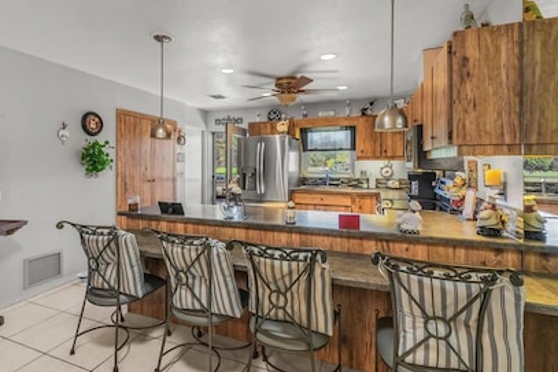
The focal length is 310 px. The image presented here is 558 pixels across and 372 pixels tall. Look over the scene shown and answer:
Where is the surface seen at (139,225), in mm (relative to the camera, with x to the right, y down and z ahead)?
(-1440, 395, 3037)

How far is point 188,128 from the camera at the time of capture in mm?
6161

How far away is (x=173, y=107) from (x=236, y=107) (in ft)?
4.37

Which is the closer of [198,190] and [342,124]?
[342,124]

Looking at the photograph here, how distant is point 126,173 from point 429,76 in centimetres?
409

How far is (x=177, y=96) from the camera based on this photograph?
5.17 meters

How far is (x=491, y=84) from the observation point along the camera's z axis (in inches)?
75.9

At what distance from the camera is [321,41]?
9.79 ft

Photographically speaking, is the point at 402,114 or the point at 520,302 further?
the point at 402,114

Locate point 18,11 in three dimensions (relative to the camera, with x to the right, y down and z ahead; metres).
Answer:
(-2.03, -1.35, 2.13)

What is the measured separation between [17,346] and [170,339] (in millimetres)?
1228

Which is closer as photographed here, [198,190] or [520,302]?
[520,302]

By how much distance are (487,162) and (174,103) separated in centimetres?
490

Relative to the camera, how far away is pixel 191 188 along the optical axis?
6447mm

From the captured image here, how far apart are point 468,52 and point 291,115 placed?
4.30 metres

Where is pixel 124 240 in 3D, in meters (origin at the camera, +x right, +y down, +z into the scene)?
(-1.11, 0.38, 2.10)

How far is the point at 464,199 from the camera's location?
2901 mm

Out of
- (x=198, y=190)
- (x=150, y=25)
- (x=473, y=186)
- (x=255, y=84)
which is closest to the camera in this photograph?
(x=150, y=25)

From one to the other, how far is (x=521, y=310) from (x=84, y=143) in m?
4.38

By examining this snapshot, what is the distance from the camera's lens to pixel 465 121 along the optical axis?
1973 mm

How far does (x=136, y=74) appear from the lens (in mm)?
3859

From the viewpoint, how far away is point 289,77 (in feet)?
12.9

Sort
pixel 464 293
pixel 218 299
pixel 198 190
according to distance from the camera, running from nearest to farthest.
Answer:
pixel 464 293 → pixel 218 299 → pixel 198 190
